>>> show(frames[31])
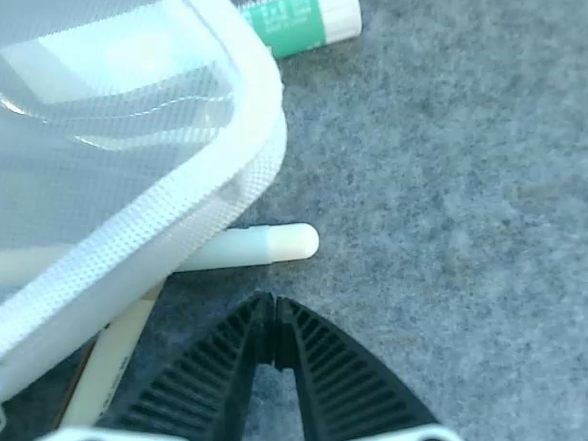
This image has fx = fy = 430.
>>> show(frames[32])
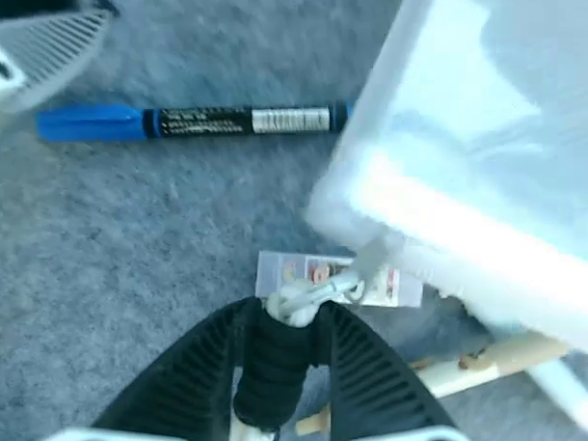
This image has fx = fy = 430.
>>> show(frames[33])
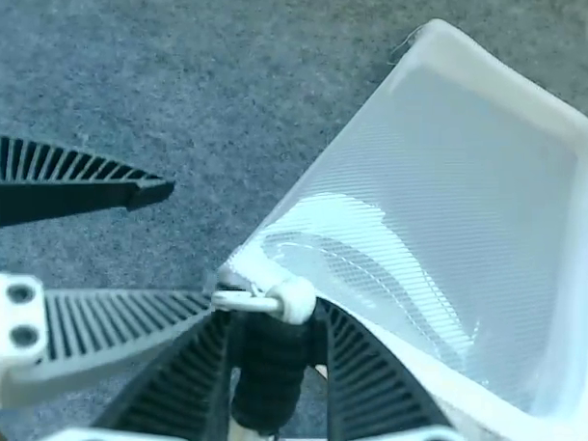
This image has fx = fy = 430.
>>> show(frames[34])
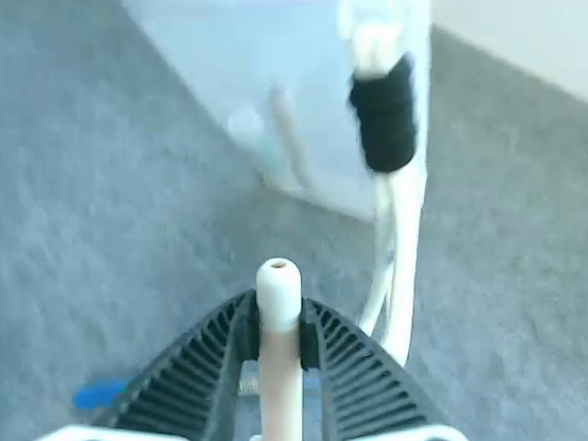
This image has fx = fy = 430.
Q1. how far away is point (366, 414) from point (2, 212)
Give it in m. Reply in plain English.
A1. Between point (2, 212) and point (366, 414), the distance is 0.305 meters.

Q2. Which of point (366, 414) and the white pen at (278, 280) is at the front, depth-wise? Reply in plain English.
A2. Looking at point (366, 414) and the white pen at (278, 280), what sits nearer the lens is point (366, 414).

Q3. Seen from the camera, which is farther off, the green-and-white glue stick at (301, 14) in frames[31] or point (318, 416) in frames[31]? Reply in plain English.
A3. Of the pair the green-and-white glue stick at (301, 14) in frames[31] and point (318, 416) in frames[31], the one farther out is the green-and-white glue stick at (301, 14) in frames[31].

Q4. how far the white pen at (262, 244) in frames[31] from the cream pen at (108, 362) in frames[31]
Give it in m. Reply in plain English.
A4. The 3D distance between the white pen at (262, 244) in frames[31] and the cream pen at (108, 362) in frames[31] comes to 0.056 meters.

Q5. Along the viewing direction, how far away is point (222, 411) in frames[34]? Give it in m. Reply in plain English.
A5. The distance from the camera to point (222, 411) in frames[34] is 0.089 meters.

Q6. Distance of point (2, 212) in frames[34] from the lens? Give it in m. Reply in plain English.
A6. The distance between the lens and point (2, 212) in frames[34] is 0.299 meters.

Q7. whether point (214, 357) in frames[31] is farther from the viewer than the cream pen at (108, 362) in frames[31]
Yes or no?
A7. no

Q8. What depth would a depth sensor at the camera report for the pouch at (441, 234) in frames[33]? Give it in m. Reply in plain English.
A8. The range from the camera to the pouch at (441, 234) in frames[33] is 0.235 meters.

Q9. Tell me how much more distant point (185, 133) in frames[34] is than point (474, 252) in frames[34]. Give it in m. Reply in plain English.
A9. Behind point (474, 252) in frames[34], at a greater camera distance, sits point (185, 133) in frames[34], by 0.048 meters.

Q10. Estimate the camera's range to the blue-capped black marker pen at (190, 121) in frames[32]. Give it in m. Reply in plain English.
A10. The estimated depth of the blue-capped black marker pen at (190, 121) in frames[32] from the camera is 0.161 meters.

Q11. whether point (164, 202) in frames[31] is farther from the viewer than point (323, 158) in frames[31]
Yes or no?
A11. no

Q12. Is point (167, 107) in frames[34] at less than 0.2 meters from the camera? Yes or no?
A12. no

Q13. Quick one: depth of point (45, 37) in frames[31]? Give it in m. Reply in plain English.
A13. Judging by eye, point (45, 37) in frames[31] is 0.147 meters from the camera.

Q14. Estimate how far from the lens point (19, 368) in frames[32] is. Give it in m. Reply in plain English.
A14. Measured from the camera, point (19, 368) in frames[32] is 0.171 meters away.

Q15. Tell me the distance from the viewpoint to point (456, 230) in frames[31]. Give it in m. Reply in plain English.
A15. The camera sees point (456, 230) in frames[31] at a depth of 0.136 meters.

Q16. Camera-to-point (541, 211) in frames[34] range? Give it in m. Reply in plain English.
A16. The distance from the camera to point (541, 211) in frames[34] comes out to 0.323 meters.

